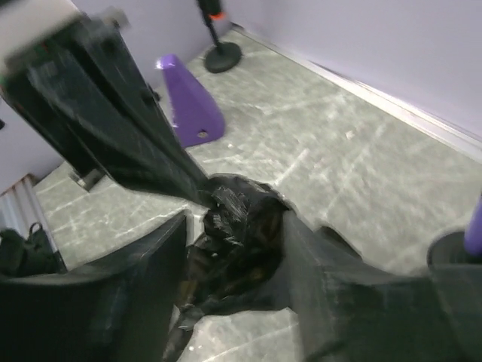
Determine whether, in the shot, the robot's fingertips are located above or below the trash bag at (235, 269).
The robot's fingertips appear above the trash bag at (235, 269) in the shot.
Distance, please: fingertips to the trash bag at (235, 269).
I'd put it at 4.2 centimeters.
